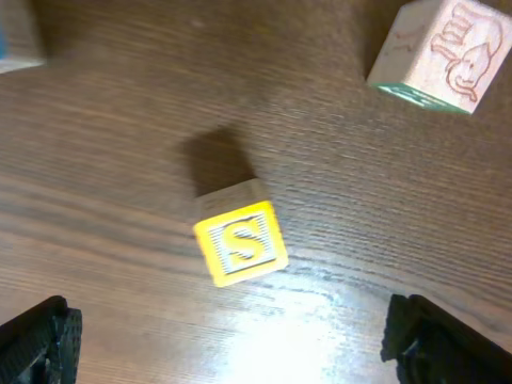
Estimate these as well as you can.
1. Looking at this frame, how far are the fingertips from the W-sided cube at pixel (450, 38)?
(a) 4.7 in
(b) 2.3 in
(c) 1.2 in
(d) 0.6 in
a
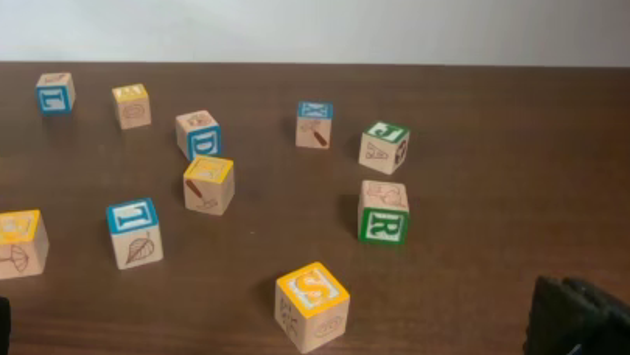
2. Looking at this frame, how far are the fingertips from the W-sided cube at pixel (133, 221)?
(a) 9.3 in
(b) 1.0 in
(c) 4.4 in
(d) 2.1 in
a
